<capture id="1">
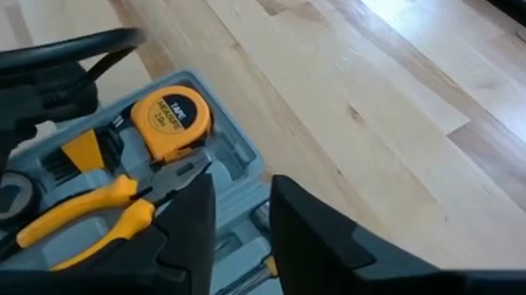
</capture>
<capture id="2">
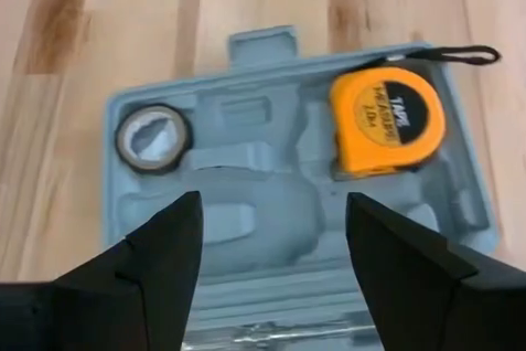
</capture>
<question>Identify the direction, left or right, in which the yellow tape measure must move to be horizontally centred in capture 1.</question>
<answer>right</answer>
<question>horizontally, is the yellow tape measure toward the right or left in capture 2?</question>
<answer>right</answer>
